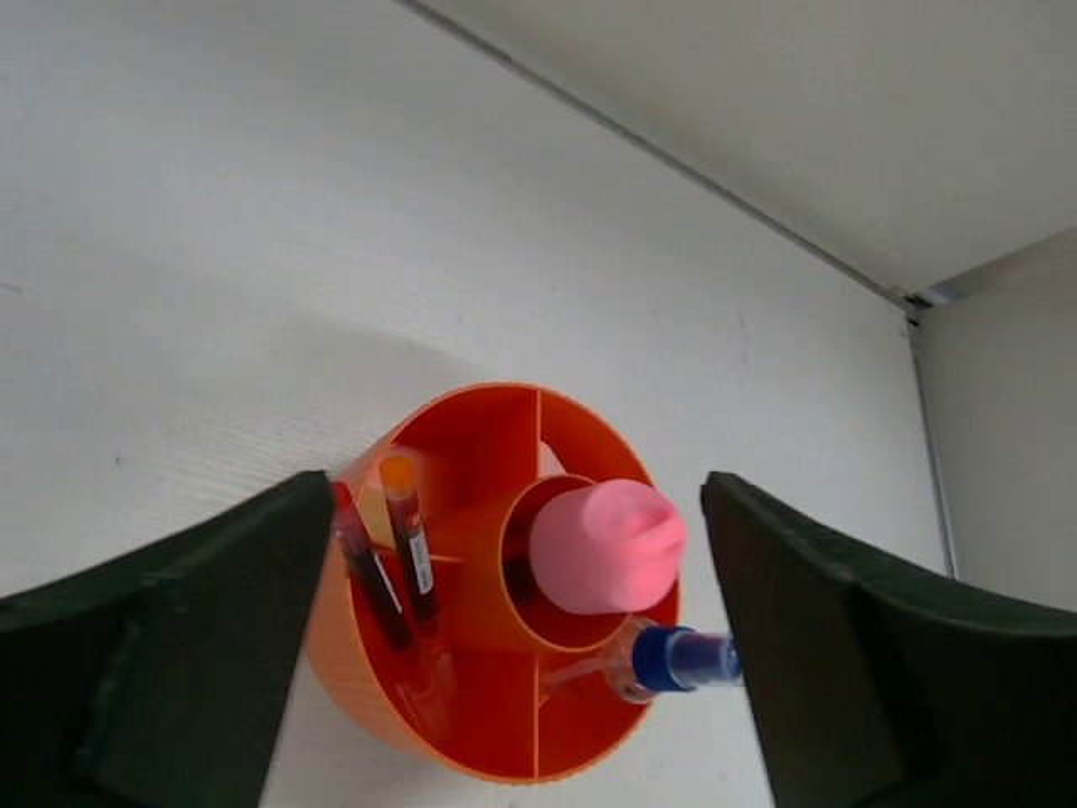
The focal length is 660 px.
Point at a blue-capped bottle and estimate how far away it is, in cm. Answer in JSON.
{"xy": [648, 660], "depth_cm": 22.8}
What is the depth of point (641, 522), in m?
0.202
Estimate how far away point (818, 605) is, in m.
0.089
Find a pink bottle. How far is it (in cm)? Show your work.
Location: (608, 539)
Opposite edges: (529, 547), (684, 547)
Size in pixels = 684 - 529 = 155 px
True size ≈ 5.0 cm
Distance from the camera = focal length × true size / size in pixels = 660 × 5.0 / 155 = 21.3 cm
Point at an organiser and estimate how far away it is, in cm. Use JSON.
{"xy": [473, 441], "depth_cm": 30.6}
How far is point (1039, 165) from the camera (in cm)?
54.2
